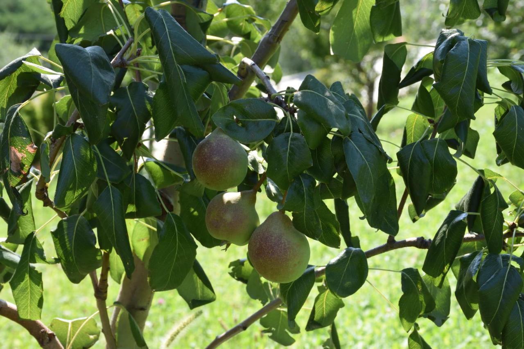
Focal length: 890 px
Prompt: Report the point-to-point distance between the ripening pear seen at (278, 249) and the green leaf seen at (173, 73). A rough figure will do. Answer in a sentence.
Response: As the crow flies, the ripening pear seen at (278, 249) to the green leaf seen at (173, 73) is 19 centimeters.

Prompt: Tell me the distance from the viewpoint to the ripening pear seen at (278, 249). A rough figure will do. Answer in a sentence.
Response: The camera is separated from the ripening pear seen at (278, 249) by 82 centimeters.

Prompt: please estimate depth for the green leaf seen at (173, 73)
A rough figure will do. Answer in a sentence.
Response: Looking through the camera, the green leaf seen at (173, 73) is about 82 centimeters away.

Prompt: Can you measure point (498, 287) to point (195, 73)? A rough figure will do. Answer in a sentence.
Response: The segment joining point (498, 287) and point (195, 73) has a length of 36 centimeters.

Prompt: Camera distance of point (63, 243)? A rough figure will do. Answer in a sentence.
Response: The distance between the camera and point (63, 243) comes out to 97 centimeters.

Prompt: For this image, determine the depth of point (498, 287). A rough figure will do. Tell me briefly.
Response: The distance between the lens and point (498, 287) is 88 centimeters.

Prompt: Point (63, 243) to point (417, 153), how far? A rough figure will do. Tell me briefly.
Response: The 3D distance between point (63, 243) and point (417, 153) comes to 39 centimeters.

